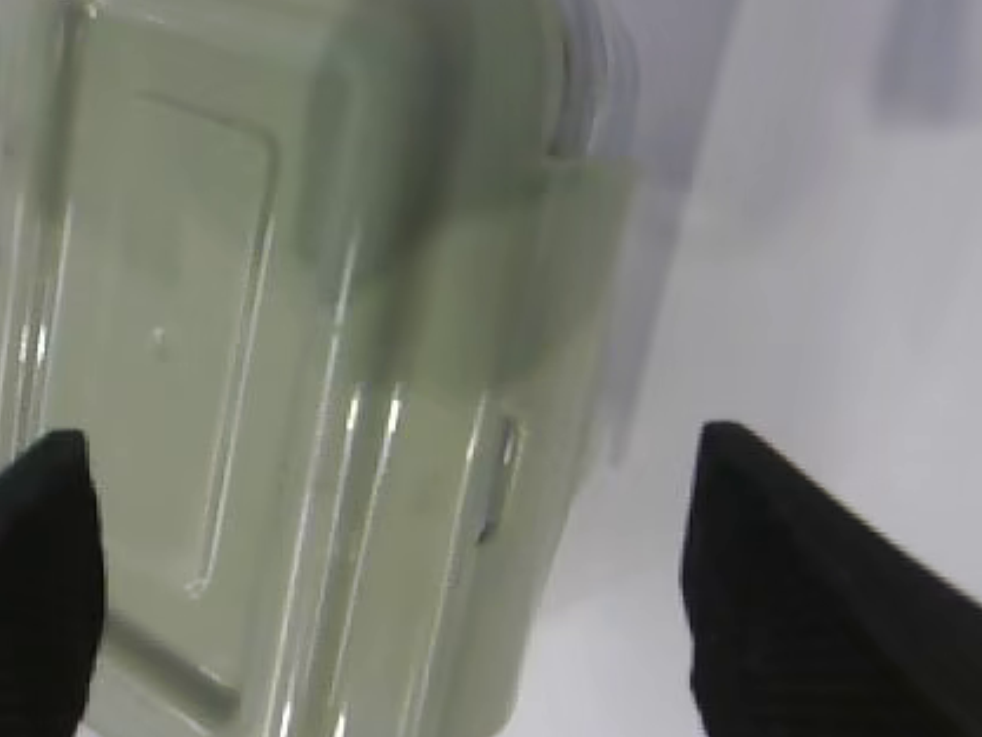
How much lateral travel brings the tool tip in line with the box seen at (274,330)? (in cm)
left 1.4 centimeters
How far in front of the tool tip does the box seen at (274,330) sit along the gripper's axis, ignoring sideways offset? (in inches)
1.4 inches
